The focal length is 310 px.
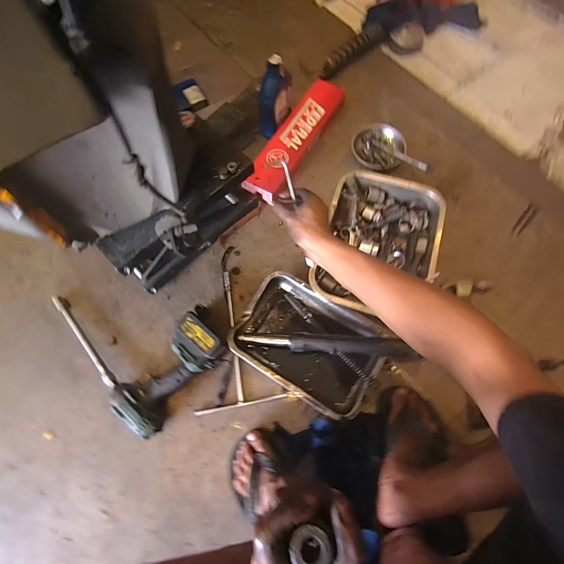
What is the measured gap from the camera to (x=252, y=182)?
80.5 cm

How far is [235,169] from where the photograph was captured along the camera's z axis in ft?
2.131

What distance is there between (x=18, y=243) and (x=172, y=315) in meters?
0.492

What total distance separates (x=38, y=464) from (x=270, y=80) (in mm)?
1047

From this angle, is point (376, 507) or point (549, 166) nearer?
point (376, 507)

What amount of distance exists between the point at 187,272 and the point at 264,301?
0.712ft

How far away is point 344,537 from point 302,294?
531 millimetres

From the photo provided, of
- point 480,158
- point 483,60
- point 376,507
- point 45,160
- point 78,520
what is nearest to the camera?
point 45,160

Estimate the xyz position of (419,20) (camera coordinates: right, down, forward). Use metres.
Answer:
(0.510, -0.966, 1.130)

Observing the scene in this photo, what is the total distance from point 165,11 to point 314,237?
128.6 centimetres

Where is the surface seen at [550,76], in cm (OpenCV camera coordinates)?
(95.6, -73.3, 109.0)

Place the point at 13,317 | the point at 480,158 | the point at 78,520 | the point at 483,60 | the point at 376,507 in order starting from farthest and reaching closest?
the point at 483,60
the point at 480,158
the point at 13,317
the point at 78,520
the point at 376,507

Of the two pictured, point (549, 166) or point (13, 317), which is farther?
point (549, 166)

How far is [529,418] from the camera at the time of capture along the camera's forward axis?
22.3cm

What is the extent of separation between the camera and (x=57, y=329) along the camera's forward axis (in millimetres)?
726

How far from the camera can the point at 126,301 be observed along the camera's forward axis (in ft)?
2.491

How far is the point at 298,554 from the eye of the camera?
0.208 meters

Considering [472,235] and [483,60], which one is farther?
[483,60]

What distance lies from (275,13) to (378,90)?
55.4 centimetres

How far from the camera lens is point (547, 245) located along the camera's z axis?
80.8 cm

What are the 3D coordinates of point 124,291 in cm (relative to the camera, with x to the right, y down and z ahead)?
(-39.5, 2.4, 76.7)

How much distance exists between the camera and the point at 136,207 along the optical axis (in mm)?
590

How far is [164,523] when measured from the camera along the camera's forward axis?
59.9 cm
